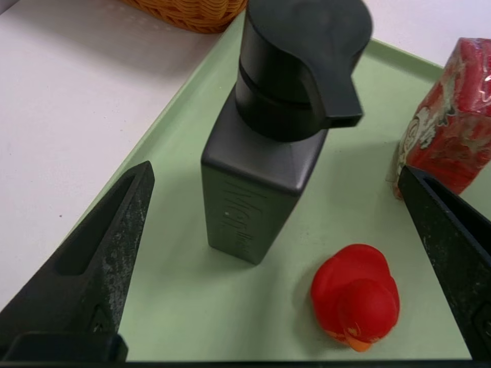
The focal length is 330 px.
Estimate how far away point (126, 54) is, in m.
0.250
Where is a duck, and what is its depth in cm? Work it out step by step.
Pixel: (356, 296)
Edge pixels: (328, 259), (384, 336)
Apparent size = √((384 - 328)² + (336 - 259)²) = 95 px
True size ≈ 4.4 cm
Distance from the camera = focal length × true size / apparent size = 330 × 4.4 / 95 = 15.3 cm
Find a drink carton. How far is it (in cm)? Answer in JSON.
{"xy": [475, 112], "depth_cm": 13.6}
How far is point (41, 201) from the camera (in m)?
0.196
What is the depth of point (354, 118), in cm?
6.9
